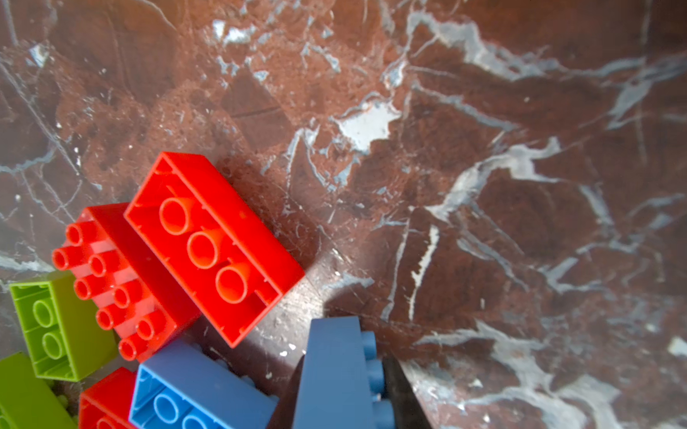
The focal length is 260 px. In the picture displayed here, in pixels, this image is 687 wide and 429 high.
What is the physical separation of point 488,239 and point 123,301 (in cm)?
14.9

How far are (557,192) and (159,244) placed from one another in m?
0.141

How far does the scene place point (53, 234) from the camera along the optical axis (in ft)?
0.500

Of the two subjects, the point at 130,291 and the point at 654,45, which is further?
the point at 130,291

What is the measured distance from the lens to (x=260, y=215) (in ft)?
0.370

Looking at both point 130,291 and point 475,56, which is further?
point 130,291

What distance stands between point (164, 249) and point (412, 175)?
0.320 ft

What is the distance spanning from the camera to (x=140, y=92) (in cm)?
12.1

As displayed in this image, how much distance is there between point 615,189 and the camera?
3.10 inches

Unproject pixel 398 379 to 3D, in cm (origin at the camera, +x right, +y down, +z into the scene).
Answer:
(1.6, 4.6, 7.7)

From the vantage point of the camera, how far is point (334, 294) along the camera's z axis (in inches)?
4.28

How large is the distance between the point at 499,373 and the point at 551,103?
0.088 metres

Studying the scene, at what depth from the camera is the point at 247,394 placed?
118mm

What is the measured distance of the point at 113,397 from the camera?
0.130 meters

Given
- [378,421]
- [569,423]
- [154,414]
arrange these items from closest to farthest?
[378,421] → [569,423] → [154,414]

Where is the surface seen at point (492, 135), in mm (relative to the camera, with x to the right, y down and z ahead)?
(49, -24, 85)

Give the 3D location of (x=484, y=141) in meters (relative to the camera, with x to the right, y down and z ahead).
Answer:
(0.046, -0.022, 0.086)

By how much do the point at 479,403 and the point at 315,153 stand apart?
10.9cm

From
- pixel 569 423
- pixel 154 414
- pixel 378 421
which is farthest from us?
pixel 154 414

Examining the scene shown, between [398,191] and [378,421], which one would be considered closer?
[378,421]

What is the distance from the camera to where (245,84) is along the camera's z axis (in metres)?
0.106

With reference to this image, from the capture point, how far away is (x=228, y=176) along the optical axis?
114mm

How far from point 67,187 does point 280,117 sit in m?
0.133
